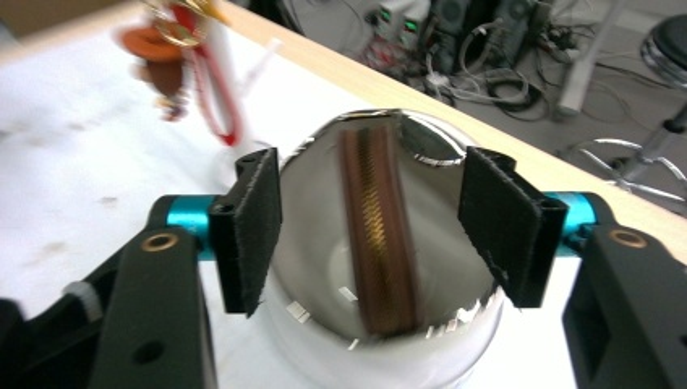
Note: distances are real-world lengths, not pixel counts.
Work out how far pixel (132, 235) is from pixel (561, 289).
32cm
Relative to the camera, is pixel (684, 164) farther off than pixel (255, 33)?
Yes
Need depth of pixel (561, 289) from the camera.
24cm
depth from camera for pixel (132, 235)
27cm
